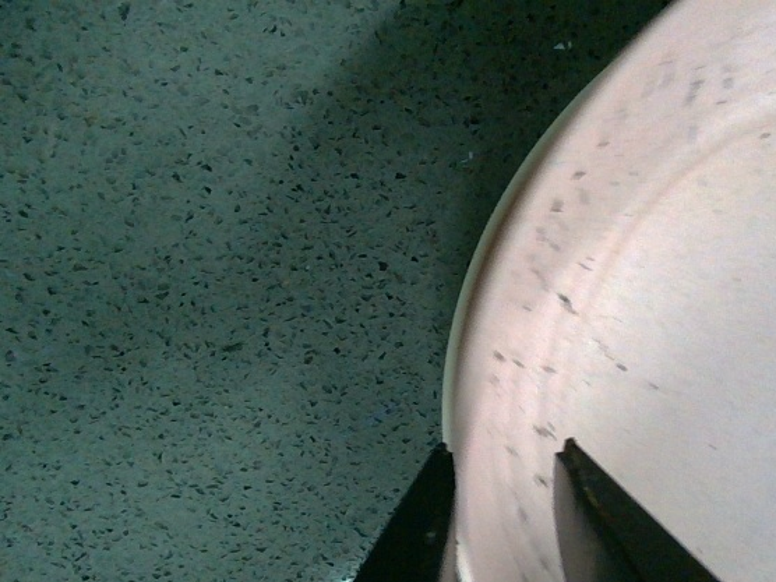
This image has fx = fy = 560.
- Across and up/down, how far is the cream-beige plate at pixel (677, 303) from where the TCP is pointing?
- About 5.5 centimetres right and 0.2 centimetres up.
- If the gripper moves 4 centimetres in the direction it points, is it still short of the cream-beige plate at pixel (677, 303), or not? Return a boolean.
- True
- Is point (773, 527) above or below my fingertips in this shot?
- In the shot, point (773, 527) is below the fingertips.
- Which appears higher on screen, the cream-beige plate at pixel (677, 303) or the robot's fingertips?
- The cream-beige plate at pixel (677, 303) is higher in the photo.
